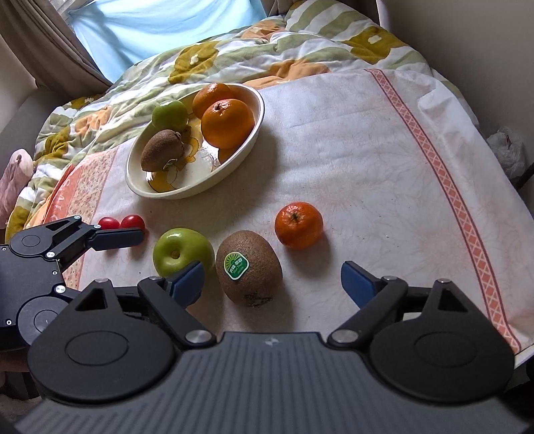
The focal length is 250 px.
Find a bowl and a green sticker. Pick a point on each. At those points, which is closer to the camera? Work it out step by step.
Bowl: pixel (204, 165), depth ≈ 28.7 cm
Green sticker: pixel (236, 264), depth ≈ 17.4 cm
Comparison: 17.4 < 28.7
Answer: green sticker
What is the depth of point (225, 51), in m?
0.768
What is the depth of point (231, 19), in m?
1.159
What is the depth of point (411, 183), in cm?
20.9
